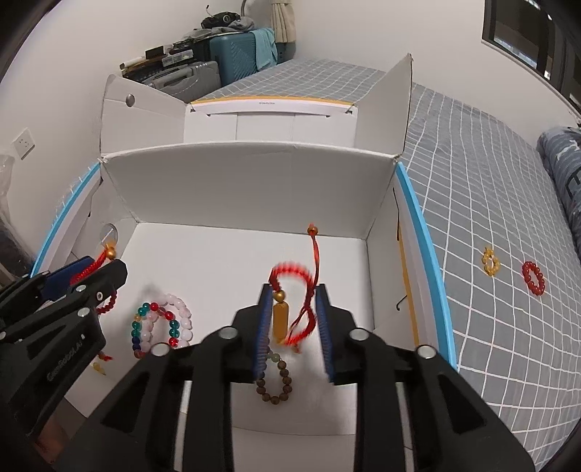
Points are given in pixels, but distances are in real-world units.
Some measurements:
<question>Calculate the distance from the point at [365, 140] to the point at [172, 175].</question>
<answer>About 0.266 metres.</answer>
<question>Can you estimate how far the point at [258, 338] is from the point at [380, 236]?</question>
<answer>approx 0.172 metres</answer>
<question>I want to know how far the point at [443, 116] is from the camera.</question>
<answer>Depth: 0.630 metres.</answer>
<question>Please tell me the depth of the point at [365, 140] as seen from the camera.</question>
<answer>0.302 metres, roughly.</answer>
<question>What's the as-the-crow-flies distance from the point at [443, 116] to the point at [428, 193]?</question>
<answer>Best guess: 0.585 metres.</answer>
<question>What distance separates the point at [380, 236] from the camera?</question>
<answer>It's about 0.213 metres away.</answer>
